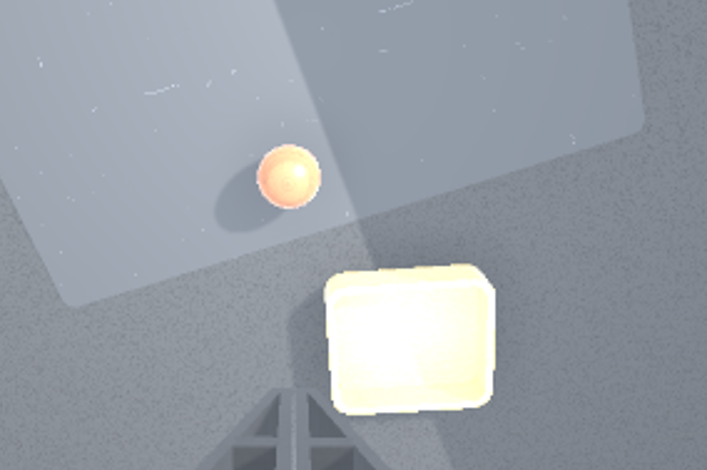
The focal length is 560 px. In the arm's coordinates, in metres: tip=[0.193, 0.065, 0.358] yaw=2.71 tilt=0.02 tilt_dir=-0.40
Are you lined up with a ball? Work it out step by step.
Ball: pixel (290, 177)
Where the gripper would land: (304, 160)
Error right in the picture ≈ -0.009 m
Error up in the picture ≈ -0.010 m
Picture right, in the arm's axes = (cos(yaw), sin(yaw)) = (cos(2.71), sin(2.71)) = (-0.908, 0.418)
Picture up, in the arm's axes = (-sin(yaw), cos(yaw)) = (-0.418, -0.908)
Move = error right × picture right + error up × picture up = -0.009 × (-0.908, 0.418) + (-0.010) × (-0.418, -0.908) = (0.012, 0.005) m
Target = tip + move = (0.193, 0.065) + (0.012, 0.005) = (0.205, 0.070) m
Length of the move = √(0.012² + 0.005²) = 0.013 m
Lined up (within 0.02 m)? 0.013 < 0.02, so yes
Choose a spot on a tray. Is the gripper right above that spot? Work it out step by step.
Tray: pixel (412, 339)
Where the gripper would land: (304, 160)
Error right in the picture ≈ 0.086 m
Error up in the picture ≈ -0.148 m
Picture right, in the arm's axes = (cos(yaw), sin(yaw)) = (cos(2.71), sin(2.71)) = (-0.908, 0.418)
Picture up, in the arm's axes = (-sin(yaw), cos(yaw)) = (-0.418, -0.908)
Move = error right × picture right + error up × picture up = 0.086 × (-0.908, 0.418) + (-0.148) × (-0.418, -0.908) = (-0.016, 0.170) m
Target = tip + move = (0.193, 0.065) + (-0.016, 0.170) = (0.177, 0.235) m
Length of the move = √((-0.016)² + 0.170²) = 0.171 m
Lined up (within 0.02 m)? 0.171 ≥ 0.02, so no
